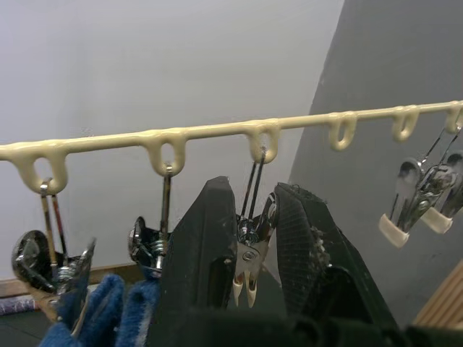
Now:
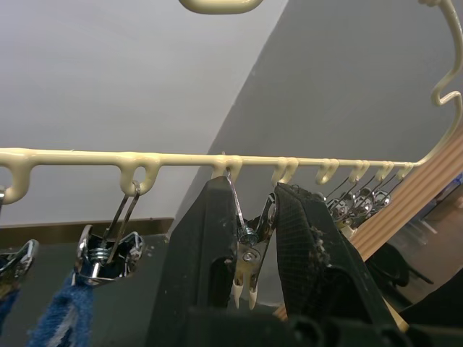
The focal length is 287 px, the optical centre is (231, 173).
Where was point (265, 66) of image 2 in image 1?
[339, 61]
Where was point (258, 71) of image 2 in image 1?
[332, 67]
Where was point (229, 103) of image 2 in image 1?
[308, 108]
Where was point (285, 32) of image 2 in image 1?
[354, 19]
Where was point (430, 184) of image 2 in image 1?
out of view
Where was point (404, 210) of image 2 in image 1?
out of view
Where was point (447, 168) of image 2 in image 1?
out of view
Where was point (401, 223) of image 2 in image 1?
out of view
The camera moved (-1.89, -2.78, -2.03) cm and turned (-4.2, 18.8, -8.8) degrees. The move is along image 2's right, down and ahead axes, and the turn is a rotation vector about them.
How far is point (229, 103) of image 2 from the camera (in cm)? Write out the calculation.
Match in image 1: (308, 108)
Lens distortion: small
Without the rotation = (308, 108) rotated by (4.2, -18.8, 8.8) degrees = (223, 94)
Shift in y = 94 - 103 = -9 px, too small to triangulate
Estimated depth ≈ 100.5 cm
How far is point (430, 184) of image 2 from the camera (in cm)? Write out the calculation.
Match in image 1: out of view, so can't triangulate
Estimated depth ≈ 37.9 cm
